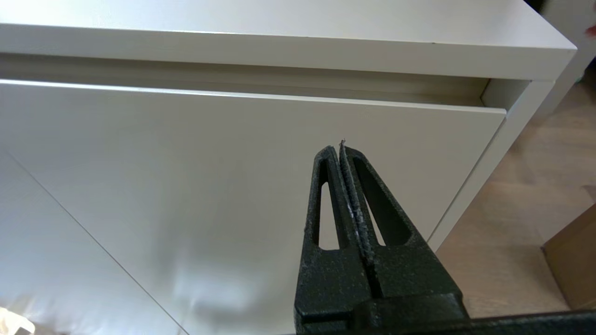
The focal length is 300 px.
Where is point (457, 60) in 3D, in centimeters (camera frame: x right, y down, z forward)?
(11.5, -7.9, 21.6)

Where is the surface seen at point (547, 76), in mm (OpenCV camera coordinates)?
(183, -69, 220)

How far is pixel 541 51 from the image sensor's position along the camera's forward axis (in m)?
0.21

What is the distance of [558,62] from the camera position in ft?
0.70

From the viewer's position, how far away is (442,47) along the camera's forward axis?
0.21m

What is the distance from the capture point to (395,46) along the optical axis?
8.20 inches

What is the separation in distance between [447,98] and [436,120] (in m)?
0.02

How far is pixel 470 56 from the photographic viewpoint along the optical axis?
21.3 centimetres

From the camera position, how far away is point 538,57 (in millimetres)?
212

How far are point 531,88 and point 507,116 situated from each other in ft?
0.09

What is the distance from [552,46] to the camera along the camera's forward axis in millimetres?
208

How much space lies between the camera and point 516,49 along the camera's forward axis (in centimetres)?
20.7

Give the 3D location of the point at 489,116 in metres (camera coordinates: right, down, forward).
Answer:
(0.158, -0.044, 0.247)

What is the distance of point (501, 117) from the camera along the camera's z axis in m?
0.25

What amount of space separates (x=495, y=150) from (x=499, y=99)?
4.4 centimetres
